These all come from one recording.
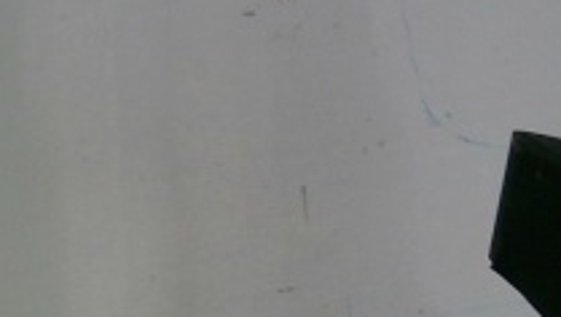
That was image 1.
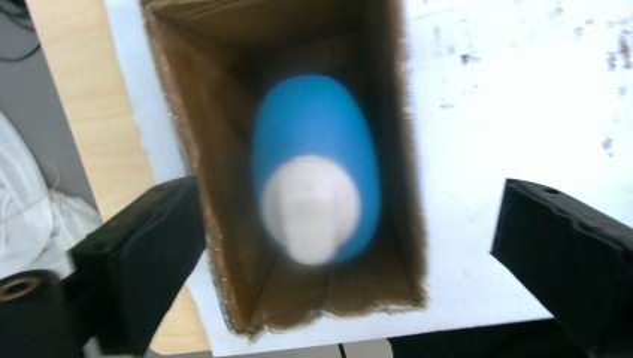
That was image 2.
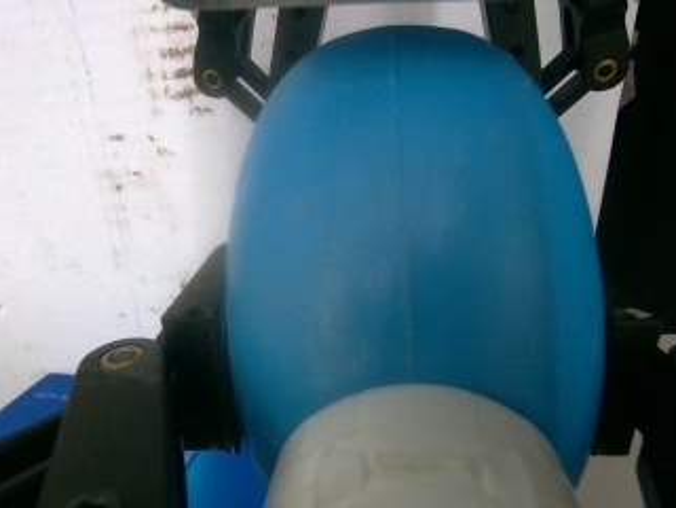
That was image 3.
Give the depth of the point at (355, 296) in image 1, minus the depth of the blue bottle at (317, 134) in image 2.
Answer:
0.142 meters
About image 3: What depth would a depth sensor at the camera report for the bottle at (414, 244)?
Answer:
~0.066 meters
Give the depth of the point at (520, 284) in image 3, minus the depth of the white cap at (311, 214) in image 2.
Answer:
-0.059 meters
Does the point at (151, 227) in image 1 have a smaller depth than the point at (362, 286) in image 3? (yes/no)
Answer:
no
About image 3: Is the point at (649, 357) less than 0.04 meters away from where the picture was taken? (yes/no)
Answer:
no
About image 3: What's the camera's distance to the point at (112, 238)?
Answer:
~0.309 meters
